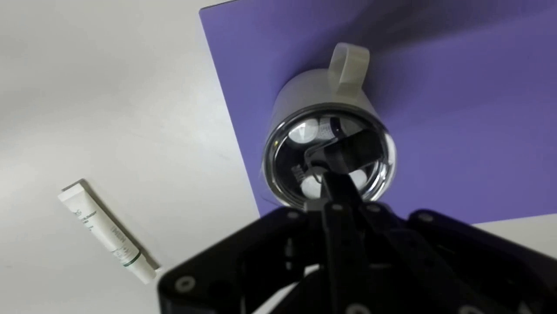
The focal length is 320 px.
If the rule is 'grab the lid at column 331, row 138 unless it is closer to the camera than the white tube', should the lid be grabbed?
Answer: No
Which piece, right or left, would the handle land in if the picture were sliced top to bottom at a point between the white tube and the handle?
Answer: Right
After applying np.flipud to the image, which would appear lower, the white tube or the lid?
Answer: The lid
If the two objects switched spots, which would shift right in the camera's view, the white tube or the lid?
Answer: The white tube
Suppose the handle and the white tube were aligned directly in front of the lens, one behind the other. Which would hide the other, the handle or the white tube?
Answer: The handle
